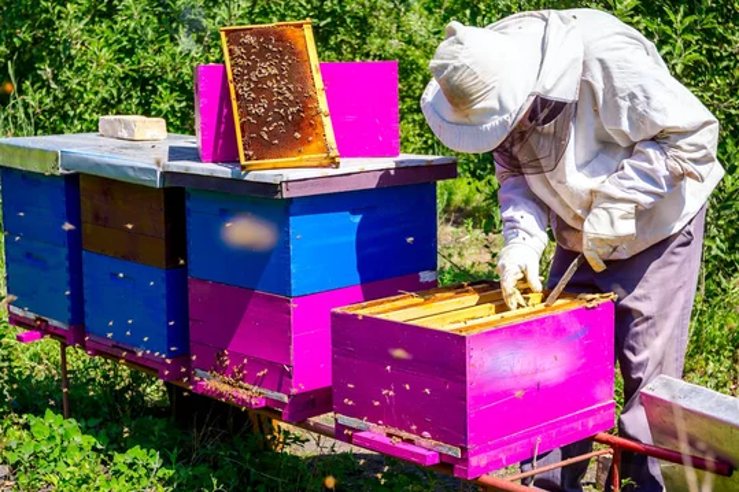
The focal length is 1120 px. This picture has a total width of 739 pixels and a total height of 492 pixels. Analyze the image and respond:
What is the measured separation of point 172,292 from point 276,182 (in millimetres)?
717

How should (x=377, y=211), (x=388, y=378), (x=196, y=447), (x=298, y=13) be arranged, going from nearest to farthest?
(x=388, y=378)
(x=377, y=211)
(x=196, y=447)
(x=298, y=13)

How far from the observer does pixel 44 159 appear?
161 inches

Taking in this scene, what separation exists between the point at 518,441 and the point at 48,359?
3.14 meters

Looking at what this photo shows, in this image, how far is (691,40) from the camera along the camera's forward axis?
456 centimetres

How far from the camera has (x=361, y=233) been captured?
3.45 m

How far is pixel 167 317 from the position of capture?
12.2ft

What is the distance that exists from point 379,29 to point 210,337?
13.1 feet

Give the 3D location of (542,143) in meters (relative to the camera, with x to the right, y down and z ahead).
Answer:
(0.48, -0.29, 3.14)

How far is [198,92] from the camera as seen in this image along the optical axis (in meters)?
3.55

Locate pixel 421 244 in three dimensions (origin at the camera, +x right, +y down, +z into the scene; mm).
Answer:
(169, -4, 3627)

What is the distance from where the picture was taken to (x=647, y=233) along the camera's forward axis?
10.8ft

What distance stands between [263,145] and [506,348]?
109 centimetres

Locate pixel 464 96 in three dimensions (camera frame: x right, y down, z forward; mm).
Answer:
(250, -395, 2953)

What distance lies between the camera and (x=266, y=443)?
4304 millimetres

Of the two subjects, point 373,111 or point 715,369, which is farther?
point 715,369

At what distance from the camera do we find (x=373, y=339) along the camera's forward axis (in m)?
2.93

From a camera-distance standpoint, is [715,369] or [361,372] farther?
[715,369]

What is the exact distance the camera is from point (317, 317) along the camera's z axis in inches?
132

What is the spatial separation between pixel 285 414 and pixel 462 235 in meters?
4.19

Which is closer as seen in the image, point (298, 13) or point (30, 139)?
point (30, 139)

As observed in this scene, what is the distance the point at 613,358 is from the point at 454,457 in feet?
2.00

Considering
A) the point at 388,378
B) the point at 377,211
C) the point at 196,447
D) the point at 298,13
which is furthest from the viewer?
the point at 298,13
